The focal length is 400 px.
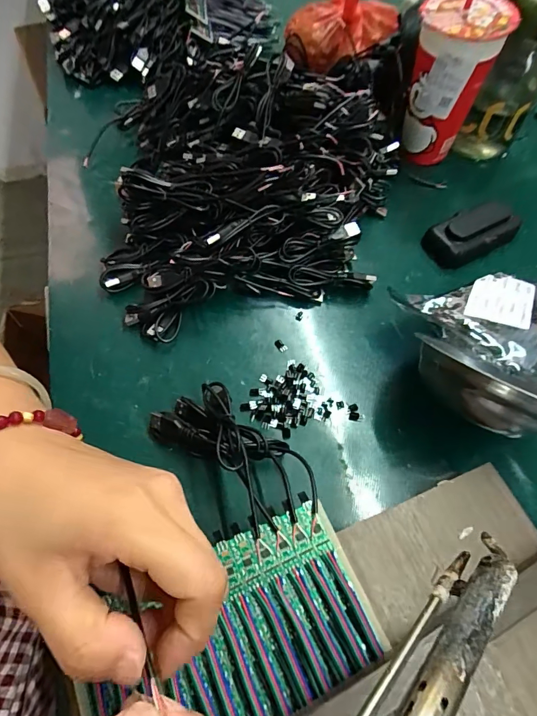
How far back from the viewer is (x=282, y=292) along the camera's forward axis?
391mm

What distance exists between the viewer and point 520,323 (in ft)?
1.115

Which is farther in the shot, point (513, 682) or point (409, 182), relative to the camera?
point (409, 182)

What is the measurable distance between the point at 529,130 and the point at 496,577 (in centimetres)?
63.8

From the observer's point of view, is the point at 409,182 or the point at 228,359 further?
the point at 409,182

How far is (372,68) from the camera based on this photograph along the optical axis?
56.5 centimetres

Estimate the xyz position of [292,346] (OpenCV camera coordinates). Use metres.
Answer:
(0.021, -0.008, 0.368)

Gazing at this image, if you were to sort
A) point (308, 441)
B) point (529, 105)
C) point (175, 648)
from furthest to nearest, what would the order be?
point (529, 105) → point (308, 441) → point (175, 648)

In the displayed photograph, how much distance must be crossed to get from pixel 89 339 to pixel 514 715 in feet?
1.271

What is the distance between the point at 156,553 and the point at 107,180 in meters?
0.441

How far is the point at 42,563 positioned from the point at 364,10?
71.4cm

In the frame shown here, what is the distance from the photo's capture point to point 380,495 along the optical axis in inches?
11.90

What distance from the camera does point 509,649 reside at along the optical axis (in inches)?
8.88

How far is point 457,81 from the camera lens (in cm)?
43.2

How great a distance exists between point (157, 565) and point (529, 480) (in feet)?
1.005

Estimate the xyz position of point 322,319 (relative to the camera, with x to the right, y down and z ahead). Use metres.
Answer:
(0.051, -0.034, 0.387)

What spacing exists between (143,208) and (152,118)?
0.533ft

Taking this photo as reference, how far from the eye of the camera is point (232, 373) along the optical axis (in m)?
0.347

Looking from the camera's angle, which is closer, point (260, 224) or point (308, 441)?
point (308, 441)

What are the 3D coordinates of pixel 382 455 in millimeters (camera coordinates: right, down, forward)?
(92, 81, 322)

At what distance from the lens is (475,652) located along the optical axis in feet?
0.391

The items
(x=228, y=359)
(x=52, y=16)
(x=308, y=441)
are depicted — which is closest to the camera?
(x=308, y=441)

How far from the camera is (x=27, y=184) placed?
4.795ft
